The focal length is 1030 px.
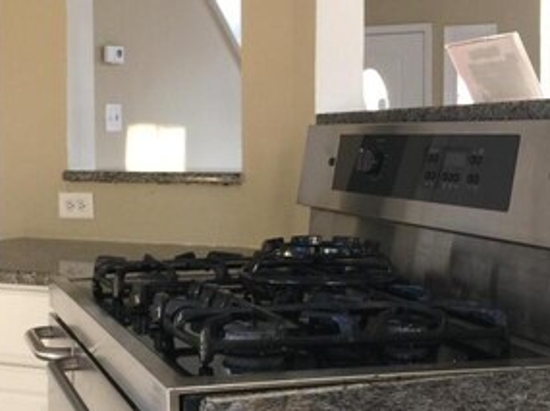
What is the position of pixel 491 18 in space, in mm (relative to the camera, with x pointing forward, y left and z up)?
(6279, -1323, 1148)

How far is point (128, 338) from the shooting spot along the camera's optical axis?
4.38 ft

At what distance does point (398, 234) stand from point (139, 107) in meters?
2.18

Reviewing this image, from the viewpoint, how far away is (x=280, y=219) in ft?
7.97

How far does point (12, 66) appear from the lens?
9.20 feet

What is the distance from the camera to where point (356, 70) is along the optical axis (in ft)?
7.62

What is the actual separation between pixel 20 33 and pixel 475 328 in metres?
1.84

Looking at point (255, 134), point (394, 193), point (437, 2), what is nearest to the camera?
point (394, 193)

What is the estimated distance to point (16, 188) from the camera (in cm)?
282

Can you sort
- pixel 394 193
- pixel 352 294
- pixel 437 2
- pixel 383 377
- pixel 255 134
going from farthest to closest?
pixel 437 2
pixel 255 134
pixel 394 193
pixel 352 294
pixel 383 377

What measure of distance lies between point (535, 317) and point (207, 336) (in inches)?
19.3

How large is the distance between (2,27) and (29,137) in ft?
1.04

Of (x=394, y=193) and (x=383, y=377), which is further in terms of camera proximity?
(x=394, y=193)

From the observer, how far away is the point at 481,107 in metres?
1.66

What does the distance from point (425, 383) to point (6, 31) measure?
6.68 ft

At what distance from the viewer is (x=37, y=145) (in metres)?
2.79

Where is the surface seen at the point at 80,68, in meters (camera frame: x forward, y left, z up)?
(2.77, 0.53, 0.37)

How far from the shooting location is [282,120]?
240cm

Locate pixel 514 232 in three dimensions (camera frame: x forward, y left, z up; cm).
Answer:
(141, -33, -4)

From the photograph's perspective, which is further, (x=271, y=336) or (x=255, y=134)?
(x=255, y=134)

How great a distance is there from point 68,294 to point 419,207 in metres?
0.62

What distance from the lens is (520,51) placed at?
1745 mm
